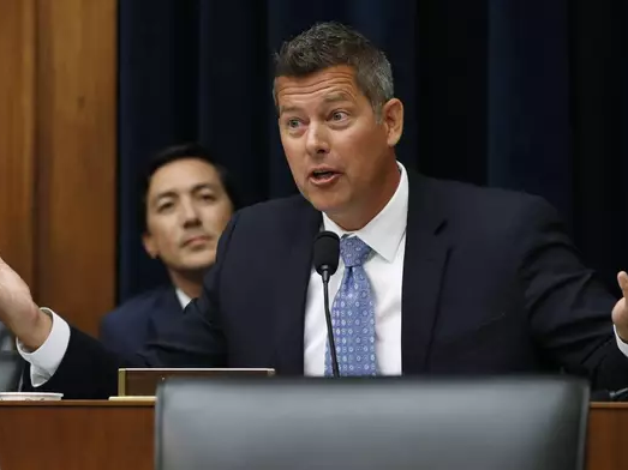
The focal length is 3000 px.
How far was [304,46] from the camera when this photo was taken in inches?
208

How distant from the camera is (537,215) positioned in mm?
5281

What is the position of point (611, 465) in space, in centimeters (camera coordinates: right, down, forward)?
(35, 27, 352)

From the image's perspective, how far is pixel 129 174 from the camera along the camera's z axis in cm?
757

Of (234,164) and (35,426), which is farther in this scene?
(234,164)

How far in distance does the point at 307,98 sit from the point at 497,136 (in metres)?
1.97

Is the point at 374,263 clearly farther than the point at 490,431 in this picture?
Yes

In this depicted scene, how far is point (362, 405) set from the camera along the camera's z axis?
234 centimetres

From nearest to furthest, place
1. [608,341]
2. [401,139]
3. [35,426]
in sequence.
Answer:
[35,426]
[608,341]
[401,139]

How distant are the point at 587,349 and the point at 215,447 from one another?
8.79 ft

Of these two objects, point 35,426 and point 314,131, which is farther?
point 314,131

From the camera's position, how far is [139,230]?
7.57m

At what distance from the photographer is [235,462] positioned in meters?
2.33

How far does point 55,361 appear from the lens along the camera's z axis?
16.4ft

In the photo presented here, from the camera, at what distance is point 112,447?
12.5ft

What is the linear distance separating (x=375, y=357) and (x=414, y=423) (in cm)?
273

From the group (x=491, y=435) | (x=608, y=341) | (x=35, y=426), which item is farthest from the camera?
(x=608, y=341)

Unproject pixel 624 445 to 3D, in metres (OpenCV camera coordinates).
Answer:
(0.37, 0.25, 3.52)

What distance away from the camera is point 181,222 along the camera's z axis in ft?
24.1

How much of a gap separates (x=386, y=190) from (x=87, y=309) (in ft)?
7.97

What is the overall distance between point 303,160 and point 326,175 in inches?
2.4

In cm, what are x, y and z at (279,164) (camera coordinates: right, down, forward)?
(-9, -17, 736)

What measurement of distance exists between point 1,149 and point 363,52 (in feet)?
8.19
